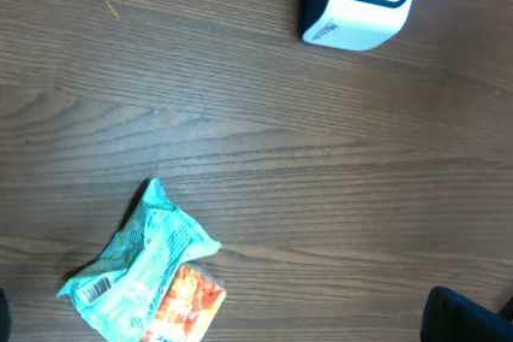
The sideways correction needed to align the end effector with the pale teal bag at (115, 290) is 3.0 inches left.
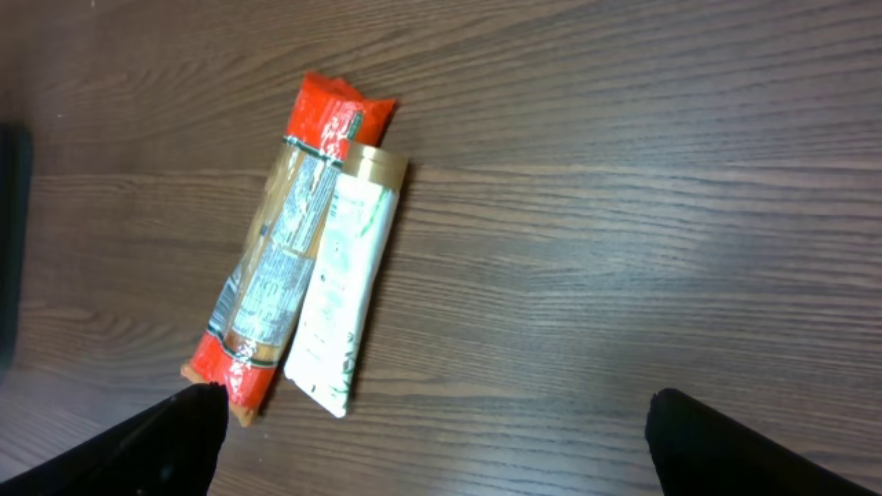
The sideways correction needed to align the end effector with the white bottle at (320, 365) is 3.8 inches left.
